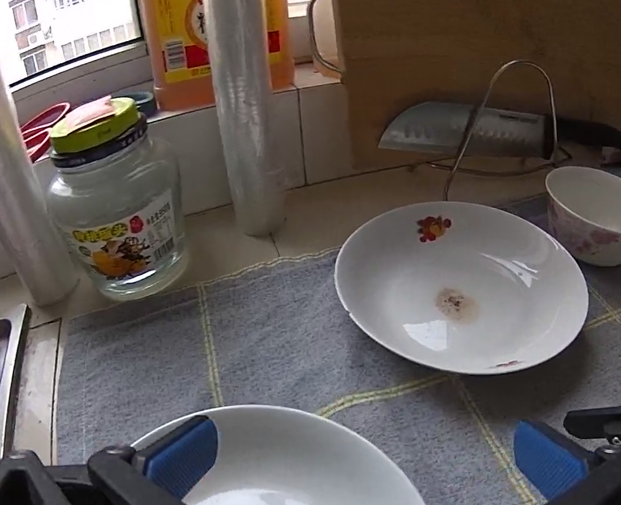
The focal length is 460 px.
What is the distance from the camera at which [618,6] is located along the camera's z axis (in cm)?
39.1

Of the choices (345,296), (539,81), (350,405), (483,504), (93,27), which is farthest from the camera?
(93,27)

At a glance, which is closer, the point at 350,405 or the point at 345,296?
the point at 350,405

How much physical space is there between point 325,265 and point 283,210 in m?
0.088

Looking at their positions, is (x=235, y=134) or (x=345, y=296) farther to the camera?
(x=235, y=134)

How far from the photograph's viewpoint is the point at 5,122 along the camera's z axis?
29.6 cm

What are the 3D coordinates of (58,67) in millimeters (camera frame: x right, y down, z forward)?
(-304, -227, 455)

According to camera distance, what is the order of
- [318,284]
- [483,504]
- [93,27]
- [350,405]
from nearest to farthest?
[483,504] → [350,405] → [318,284] → [93,27]

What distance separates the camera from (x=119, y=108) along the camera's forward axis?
31.5cm

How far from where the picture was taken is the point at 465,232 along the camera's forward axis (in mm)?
372

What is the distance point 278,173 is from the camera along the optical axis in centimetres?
40.6

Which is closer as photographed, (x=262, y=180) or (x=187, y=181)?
(x=262, y=180)

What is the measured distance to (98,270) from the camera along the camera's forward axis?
349mm

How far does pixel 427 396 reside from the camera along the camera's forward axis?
26.7 cm

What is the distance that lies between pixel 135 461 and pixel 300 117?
0.394 meters

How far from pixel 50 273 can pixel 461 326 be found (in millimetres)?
352

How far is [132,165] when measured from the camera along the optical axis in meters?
0.326

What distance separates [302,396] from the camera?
27.4cm

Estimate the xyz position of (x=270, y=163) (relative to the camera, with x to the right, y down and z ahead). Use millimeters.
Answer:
(-36, -78, 394)

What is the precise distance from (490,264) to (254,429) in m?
0.231

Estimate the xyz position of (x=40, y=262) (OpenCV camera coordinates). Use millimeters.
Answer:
(-244, 1, 360)

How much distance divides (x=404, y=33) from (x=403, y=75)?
39mm

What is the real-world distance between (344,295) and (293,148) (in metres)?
0.214
